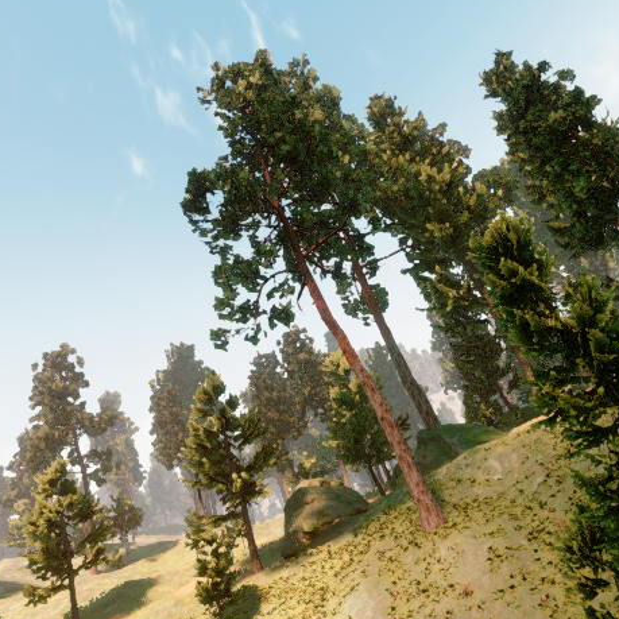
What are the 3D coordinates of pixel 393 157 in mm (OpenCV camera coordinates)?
(11898, -21653, 58838)

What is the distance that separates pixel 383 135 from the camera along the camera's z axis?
61.9 m

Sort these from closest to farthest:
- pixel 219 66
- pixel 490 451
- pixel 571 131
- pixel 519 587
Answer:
1. pixel 519 587
2. pixel 571 131
3. pixel 490 451
4. pixel 219 66

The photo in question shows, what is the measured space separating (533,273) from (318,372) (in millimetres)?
63650

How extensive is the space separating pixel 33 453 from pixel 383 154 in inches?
2541

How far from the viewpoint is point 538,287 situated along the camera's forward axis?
11.8 meters

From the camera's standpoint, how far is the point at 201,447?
3760cm

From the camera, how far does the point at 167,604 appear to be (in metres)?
35.9

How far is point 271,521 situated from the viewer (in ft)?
245

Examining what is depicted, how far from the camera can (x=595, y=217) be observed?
26291 mm

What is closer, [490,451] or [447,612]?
[447,612]

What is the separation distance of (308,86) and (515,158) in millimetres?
29757

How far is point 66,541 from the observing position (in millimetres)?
39707

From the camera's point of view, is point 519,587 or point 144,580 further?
point 144,580

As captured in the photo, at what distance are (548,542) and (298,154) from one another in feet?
116

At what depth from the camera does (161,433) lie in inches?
2879

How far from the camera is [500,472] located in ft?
106

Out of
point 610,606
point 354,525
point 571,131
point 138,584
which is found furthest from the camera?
point 138,584

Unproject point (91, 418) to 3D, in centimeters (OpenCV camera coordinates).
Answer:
(-3290, 1618, 6868)

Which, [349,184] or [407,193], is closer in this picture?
[349,184]

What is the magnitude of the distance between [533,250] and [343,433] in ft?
129

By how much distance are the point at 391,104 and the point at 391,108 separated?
77 centimetres

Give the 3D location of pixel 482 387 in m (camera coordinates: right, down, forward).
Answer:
(24.91, 10.89, 61.15)
